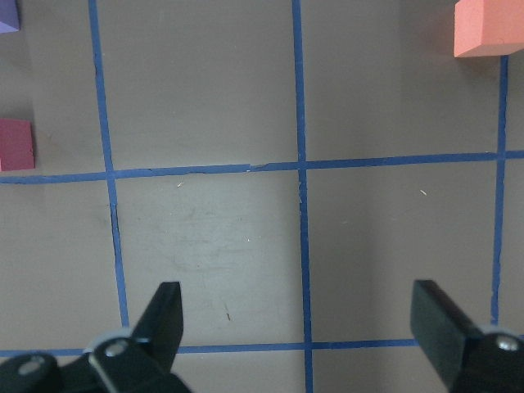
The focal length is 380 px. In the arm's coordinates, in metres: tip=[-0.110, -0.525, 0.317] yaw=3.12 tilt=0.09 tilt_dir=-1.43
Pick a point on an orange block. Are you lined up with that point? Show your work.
Orange block: pixel (488, 24)
Going straight down, the gripper lands at: (288, 195)
Offset right in the image: about 0.204 m
Offset up in the image: about 0.180 m
Image right, in the arm's axes = (cos(yaw), sin(yaw)) = (cos(3.12), sin(3.12)) = (-1.000, 0.022)
Image up, in the arm's axes = (-sin(yaw), cos(yaw)) = (-0.022, -1.000)
Move = offset right * image right + offset up * image up = 0.204 * (-1.000, 0.022) + 0.180 * (-0.022, -1.000) = (-0.208, -0.176) m
New position = tip + move = (-0.110, -0.525) + (-0.208, -0.176) = (-0.318, -0.701) m
Distance to move = sqrt((-0.208)^2 + (-0.176)^2) = 0.272 m
Lined up (within 0.02 m)? 0.272 >= 0.02, so no
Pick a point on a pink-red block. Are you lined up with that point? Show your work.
Pink-red block: pixel (17, 157)
Going straight down, the gripper lands at: (288, 195)
Offset right in the image: about -0.319 m
Offset up in the image: about 0.052 m
Image right, in the arm's axes = (cos(yaw), sin(yaw)) = (cos(3.12), sin(3.12)) = (-1.000, 0.022)
Image up, in the arm's axes = (-sin(yaw), cos(yaw)) = (-0.022, -1.000)
Move = offset right * image right + offset up * image up = -0.319 * (-1.000, 0.022) + 0.052 * (-0.022, -1.000) = (0.318, -0.059) m
New position = tip + move = (-0.110, -0.525) + (0.318, -0.059) = (0.208, -0.584) m
Distance to move = sqrt(0.318^2 + (-0.059)^2) = 0.323 m
Lined up (within 0.02 m)? 0.323 >= 0.02, so no
